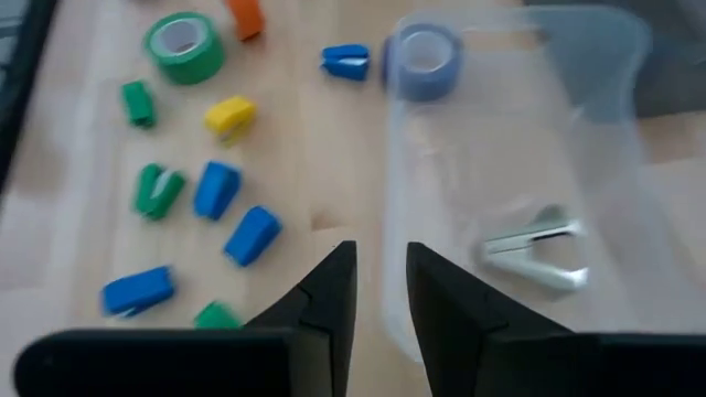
What sign is the metal stapler remover's horizontal offset from centre if rightward counts as positive, negative or positive?
A. positive
B. negative
Answer: A
Mirror this picture across its horizontal midline: is the metal stapler remover now left or right of centre?
A. left
B. right
Answer: B
